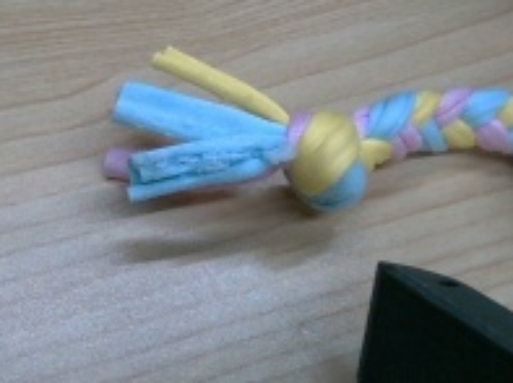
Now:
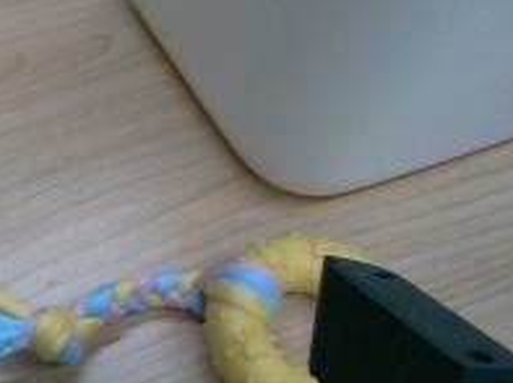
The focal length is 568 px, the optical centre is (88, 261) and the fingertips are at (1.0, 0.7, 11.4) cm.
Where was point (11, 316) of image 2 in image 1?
[260, 116]
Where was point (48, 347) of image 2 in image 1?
[319, 170]
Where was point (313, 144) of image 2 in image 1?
out of view
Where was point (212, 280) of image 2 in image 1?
out of view
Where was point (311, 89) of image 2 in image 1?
out of view
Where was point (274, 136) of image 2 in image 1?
out of view
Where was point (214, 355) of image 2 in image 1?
out of view
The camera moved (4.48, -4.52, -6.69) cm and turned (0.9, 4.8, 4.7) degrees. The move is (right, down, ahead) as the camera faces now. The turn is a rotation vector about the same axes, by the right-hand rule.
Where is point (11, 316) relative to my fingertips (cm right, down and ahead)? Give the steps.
In image 1: (260, 116)
Lens distortion: small
With the camera's turn undone = (260, 116) rotated by (-0.9, -4.8, -4.7) degrees = (197, 117)
Parallax in y = 117 - 316 = -199 px
Pixels from centre = 117 - 261 = -144 px
Depth = (focal length * move down - pixels from centre * move ahead) / parallax = (568 * (-4.52) - (-144) * (-6.69)) / (-199) = (-2567.36 - 963.36) / (-199) = -3530.72 / (-199) = 17.7 cm
Right of the camera = (x - centre x) * depth / focal length = (11 - 88) * 17.7 / 568 = -2.4 cm
Down from the camera = (y - centre y) * depth / focal length = (316 - 261) * 17.7 / 568 = 1.7 cm
From the fingertips = (right, down, depth) - fingertips = (-2.4, 1.7, 17.7) - (1.0, 0.7, 11.4) = (-3.4, 1.0, 6.3) cm
Between the fingers? no
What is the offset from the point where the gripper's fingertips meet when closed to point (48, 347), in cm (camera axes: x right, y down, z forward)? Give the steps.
In image 1: (319, 170)
Lens distortion: small
With the camera's turn undone = (319, 170) rotated by (-0.9, -4.8, -4.7) degrees = (257, 166)
Parallax in x = 257 - 48 = 209 px
Pixels from centre = 257 - 88 = 169 px
Depth = (focal length * move right - pixels from centre * move ahead) / parallax = (568 * 4.48 - 169 * (-6.69)) / 209 = (2544.64 - (-1130.61)) / 209 = 3675.25 / 209 = 17.6 cm
Right of the camera = (x - centre x) * depth / focal length = (48 - 88) * 17.6 / 568 = -1.2 cm
Down from the camera = (y - centre y) * depth / focal length = (347 - 261) * 17.6 / 568 = 2.7 cm
From the fingertips = (right, down, depth) - fingertips = (-1.2, 2.7, 17.6) - (1.0, 0.7, 11.4) = (-2.2, 2.0, 6.2) cm
Between the fingers? no
